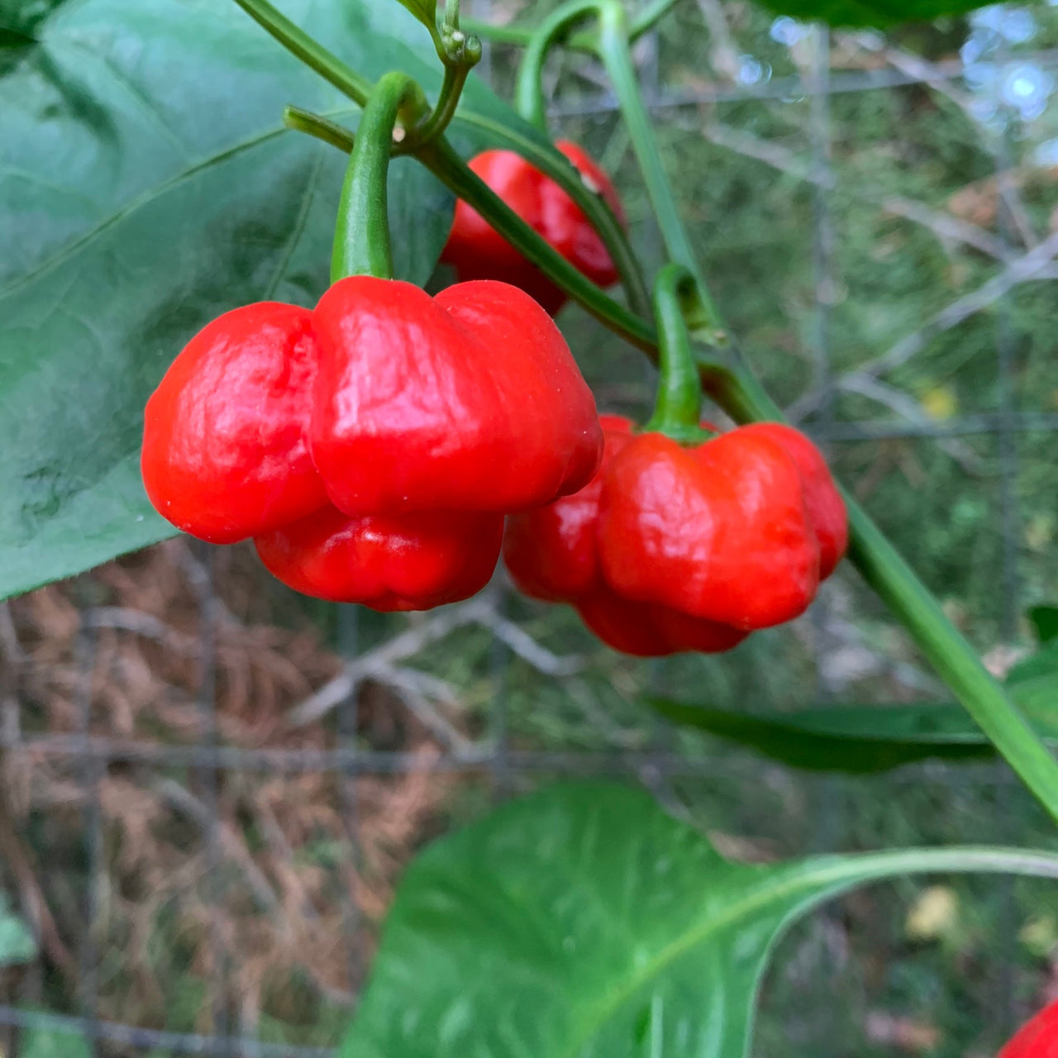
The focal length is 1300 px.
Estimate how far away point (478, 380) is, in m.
0.123
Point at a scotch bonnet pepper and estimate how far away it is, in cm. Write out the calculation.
Pixel: (370, 437)
Edge pixels: (142, 459), (593, 415)
Apparent span = √((593 - 142)² + (459 - 415)²) = 453 px
Real span ≈ 4.4 cm
Depth = focal length × real span / apparent span = 1300 × 4.4 / 453 = 12.6 cm
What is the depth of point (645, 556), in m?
0.161
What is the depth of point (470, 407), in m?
0.121
